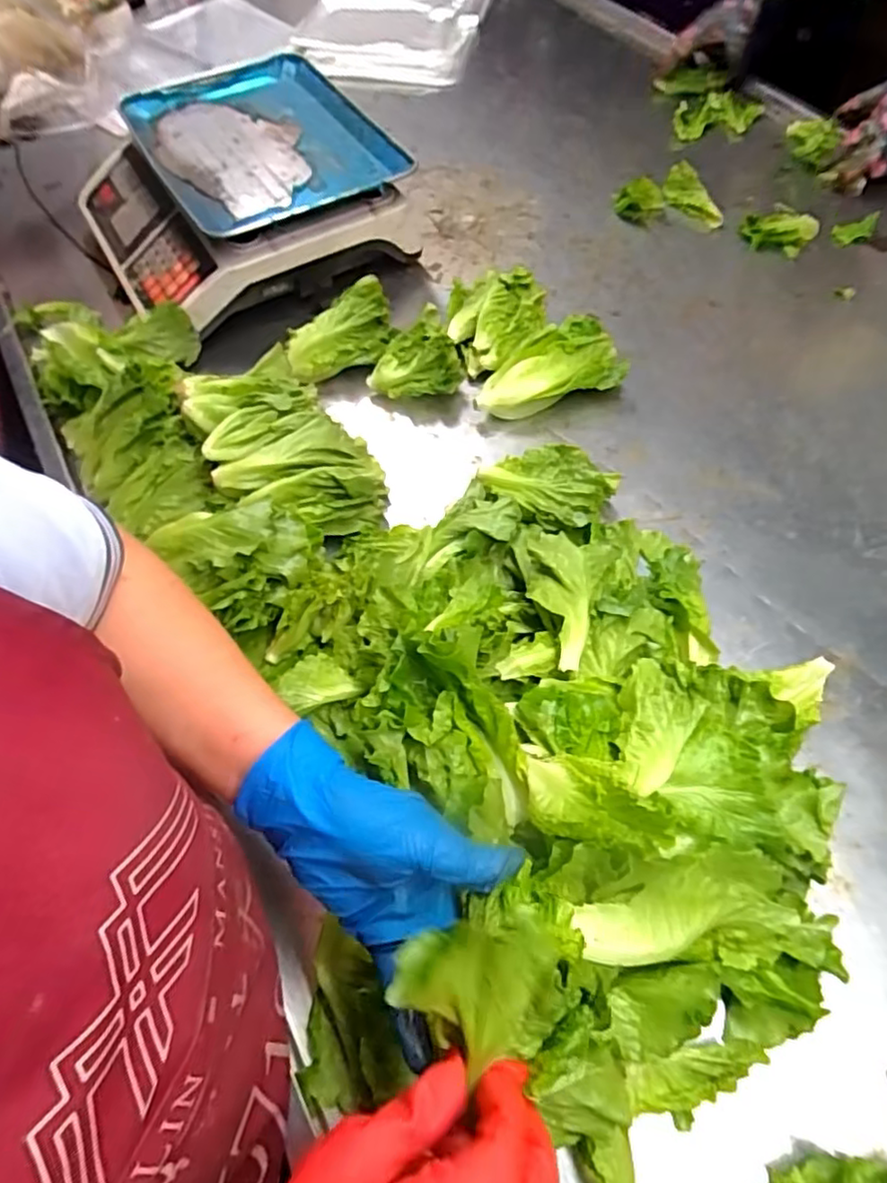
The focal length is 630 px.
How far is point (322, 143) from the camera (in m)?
0.720
